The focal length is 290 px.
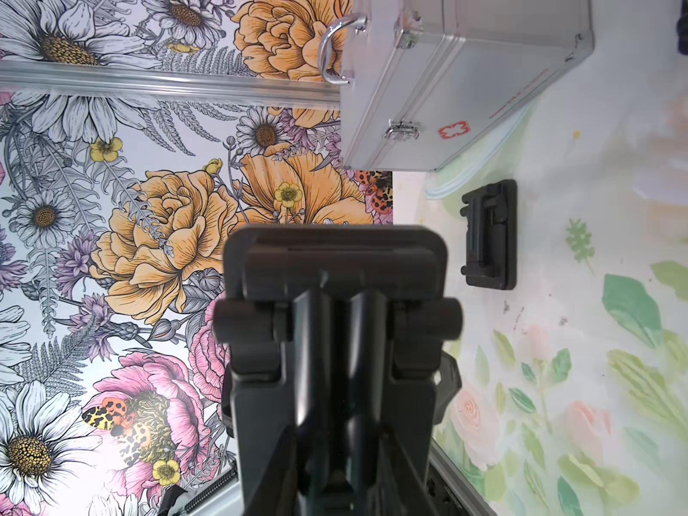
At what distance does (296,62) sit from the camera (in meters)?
0.63

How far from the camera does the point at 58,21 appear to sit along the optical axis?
506 mm

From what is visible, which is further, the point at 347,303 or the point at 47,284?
the point at 47,284

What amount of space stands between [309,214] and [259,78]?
30.7 cm

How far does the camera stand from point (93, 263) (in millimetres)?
631

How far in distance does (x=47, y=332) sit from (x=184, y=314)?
0.937 ft

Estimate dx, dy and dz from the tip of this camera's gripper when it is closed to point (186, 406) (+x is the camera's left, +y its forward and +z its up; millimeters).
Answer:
(369, 564, -272)

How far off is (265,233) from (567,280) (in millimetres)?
288

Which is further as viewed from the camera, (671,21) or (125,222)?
(125,222)

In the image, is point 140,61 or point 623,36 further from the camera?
point 140,61

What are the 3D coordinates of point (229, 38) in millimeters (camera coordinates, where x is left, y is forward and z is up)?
(219, 558, 388)

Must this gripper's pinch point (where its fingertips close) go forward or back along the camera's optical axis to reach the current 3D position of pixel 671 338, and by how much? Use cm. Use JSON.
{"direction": "forward", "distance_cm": 10.0}

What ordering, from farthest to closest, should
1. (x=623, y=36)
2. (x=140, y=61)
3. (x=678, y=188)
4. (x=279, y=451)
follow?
1. (x=140, y=61)
2. (x=623, y=36)
3. (x=678, y=188)
4. (x=279, y=451)

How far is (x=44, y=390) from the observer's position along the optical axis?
0.61m

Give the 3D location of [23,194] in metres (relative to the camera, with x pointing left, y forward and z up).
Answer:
(0.696, 0.610, 0.128)

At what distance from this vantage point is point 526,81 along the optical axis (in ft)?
0.91

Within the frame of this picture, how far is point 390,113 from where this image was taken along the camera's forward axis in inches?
12.36

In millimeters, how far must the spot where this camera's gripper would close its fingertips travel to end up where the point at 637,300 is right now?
244

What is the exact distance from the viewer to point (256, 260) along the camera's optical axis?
0.243 feet

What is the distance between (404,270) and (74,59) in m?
0.86

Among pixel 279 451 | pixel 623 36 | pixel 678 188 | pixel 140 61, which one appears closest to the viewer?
pixel 279 451

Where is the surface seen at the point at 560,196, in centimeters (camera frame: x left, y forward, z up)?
(-19.7, 27.1, 5.2)

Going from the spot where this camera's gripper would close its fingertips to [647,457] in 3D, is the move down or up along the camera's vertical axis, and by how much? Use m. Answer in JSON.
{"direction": "down", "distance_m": 0.077}

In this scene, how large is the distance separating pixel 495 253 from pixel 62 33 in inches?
31.84

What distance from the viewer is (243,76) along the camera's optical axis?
0.66 meters

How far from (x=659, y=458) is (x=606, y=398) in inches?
1.60

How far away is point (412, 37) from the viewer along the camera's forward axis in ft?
0.72
